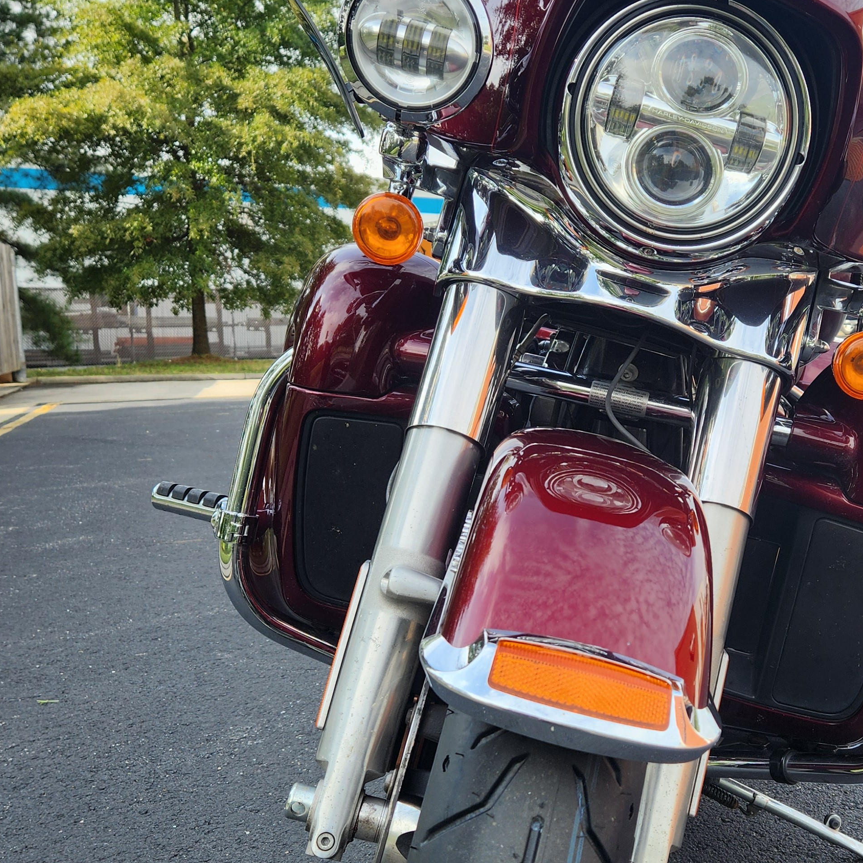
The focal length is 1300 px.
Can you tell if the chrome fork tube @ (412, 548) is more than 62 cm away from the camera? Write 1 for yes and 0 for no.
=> 1
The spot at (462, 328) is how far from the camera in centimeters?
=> The depth of the spot at (462, 328) is 109.3 cm.
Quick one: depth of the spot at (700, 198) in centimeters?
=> Seen from the camera, the spot at (700, 198) lies at a depth of 106.6 cm.
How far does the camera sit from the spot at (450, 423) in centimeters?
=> The spot at (450, 423) has a depth from the camera of 107.0 cm.
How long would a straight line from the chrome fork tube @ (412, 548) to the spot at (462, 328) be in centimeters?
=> The actual distance between the chrome fork tube @ (412, 548) and the spot at (462, 328) is close to 19.3 cm.
